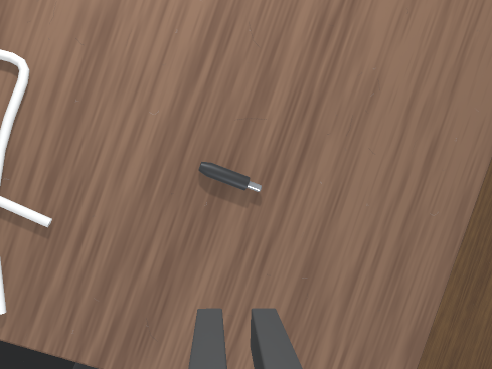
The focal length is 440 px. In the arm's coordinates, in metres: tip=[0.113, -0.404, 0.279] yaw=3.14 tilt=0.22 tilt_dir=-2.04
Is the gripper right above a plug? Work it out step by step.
Plug: at (227, 176)
Where the gripper would land: (189, 234)
Error right in the picture ≈ 0.026 m
Error up in the picture ≈ 0.044 m
Picture right, in the arm's axes = (cos(yaw), sin(yaw)) = (cos(3.14), sin(3.14)) = (-1.000, 0.002)
Picture up, in the arm's axes = (-sin(yaw), cos(yaw)) = (-0.002, -1.000)
Move = error right * picture right + error up * picture up = 0.026 * (-1.000, 0.002) + 0.044 * (-0.002, -1.000) = (-0.026, -0.044) m
New position = tip + move = (0.113, -0.404) + (-0.026, -0.044) = (0.087, -0.448) m
Length of the move = sqrt((-0.026)^2 + (-0.044)^2) = 0.051 m
Lined up (within 0.02 m)? 0.051 >= 0.02, so no
